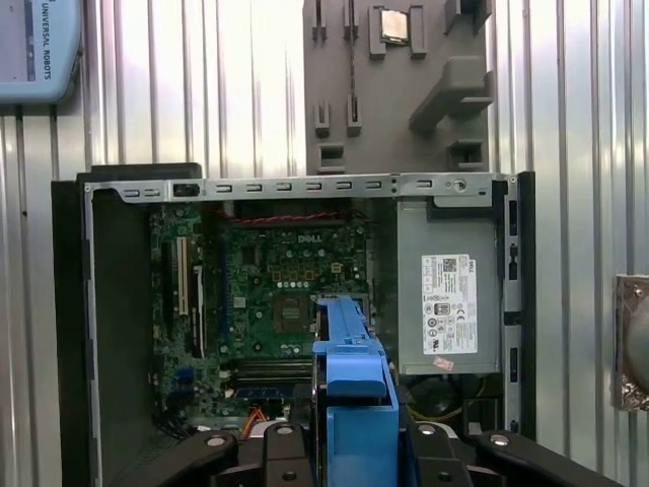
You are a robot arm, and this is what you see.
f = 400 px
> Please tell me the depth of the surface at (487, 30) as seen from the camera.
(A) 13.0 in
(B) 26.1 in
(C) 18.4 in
C
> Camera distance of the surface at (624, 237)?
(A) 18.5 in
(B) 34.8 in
A
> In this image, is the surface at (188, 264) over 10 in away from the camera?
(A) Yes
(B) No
A
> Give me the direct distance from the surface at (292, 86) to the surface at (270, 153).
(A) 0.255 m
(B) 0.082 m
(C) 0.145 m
B
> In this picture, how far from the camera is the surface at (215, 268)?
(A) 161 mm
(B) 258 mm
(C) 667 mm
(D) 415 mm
D
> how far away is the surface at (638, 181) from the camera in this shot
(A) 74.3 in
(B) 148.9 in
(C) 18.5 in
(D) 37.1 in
C
